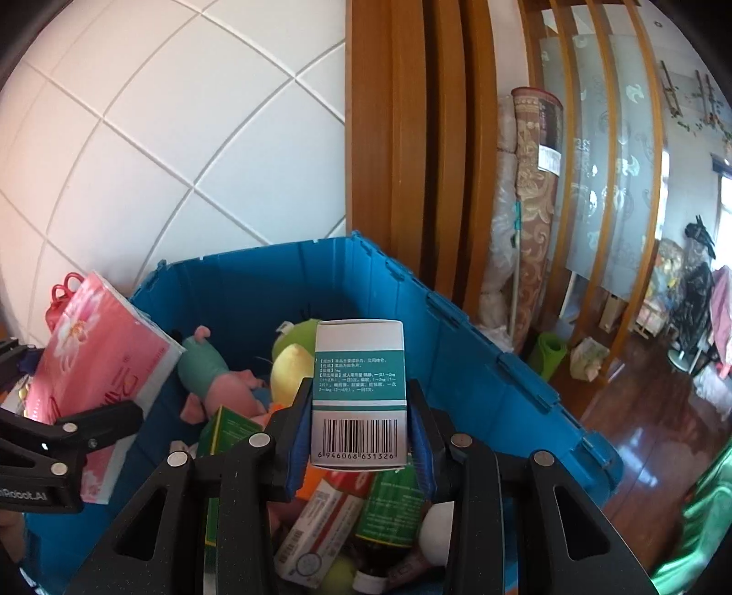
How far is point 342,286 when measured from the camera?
0.58 metres

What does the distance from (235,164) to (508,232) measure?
0.91 meters

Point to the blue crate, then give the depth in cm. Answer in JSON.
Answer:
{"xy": [480, 367], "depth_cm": 22.3}

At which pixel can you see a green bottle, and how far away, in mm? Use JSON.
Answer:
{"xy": [393, 506], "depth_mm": 187}

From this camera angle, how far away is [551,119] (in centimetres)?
67.0

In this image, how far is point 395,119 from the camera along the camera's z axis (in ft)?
2.03

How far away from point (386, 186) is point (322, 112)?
0.30 m

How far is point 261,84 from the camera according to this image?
55.2 cm

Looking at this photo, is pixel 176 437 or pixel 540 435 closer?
pixel 540 435

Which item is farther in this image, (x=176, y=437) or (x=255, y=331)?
(x=255, y=331)

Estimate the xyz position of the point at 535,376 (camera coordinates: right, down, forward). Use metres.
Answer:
(0.129, 0.048, 0.176)

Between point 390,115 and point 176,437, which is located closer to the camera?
point 176,437

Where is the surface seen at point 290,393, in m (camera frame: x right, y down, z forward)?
(-0.072, 0.084, 0.275)

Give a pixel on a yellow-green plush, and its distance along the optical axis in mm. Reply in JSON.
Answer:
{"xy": [292, 357], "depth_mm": 288}

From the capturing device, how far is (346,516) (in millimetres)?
192

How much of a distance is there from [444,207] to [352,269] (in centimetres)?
41.7

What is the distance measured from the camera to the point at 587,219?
0.86 metres

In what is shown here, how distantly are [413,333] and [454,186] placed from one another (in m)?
0.61

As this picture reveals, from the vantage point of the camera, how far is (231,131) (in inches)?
23.34

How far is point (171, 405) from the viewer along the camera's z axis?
0.34m

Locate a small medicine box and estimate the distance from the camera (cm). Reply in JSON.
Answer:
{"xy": [359, 393], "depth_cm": 10.2}
